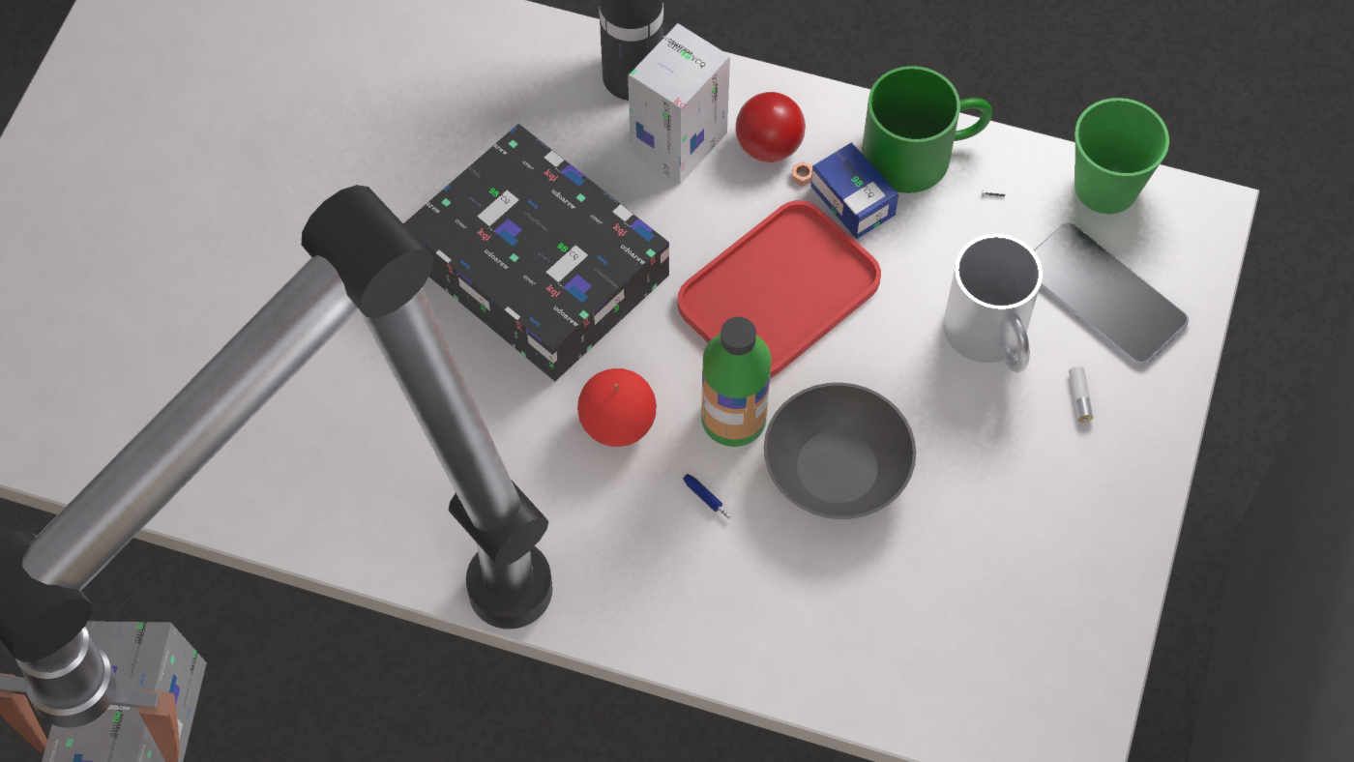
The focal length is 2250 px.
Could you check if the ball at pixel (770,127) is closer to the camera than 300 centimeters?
Yes
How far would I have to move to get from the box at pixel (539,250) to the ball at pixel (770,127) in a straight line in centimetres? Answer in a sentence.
The distance separating the box at pixel (539,250) and the ball at pixel (770,127) is roughly 25 centimeters.
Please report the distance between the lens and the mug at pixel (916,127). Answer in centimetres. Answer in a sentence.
From the viewpoint of this photo, the mug at pixel (916,127) is 217 centimeters away.
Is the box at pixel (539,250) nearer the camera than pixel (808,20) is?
Yes
